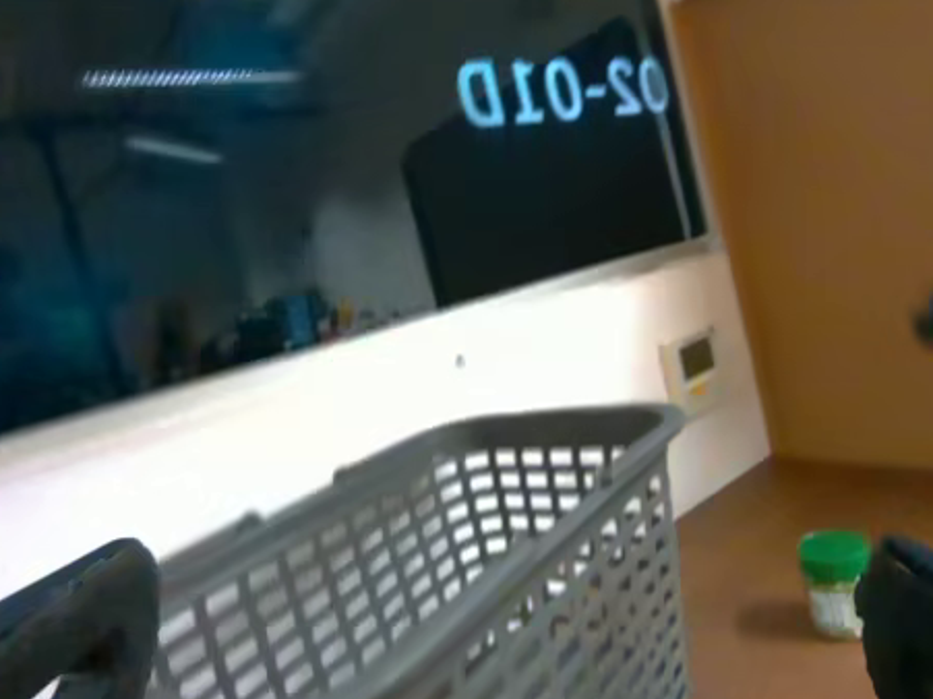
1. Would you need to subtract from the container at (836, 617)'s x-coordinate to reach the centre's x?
Yes.
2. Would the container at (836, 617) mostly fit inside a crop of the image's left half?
No.
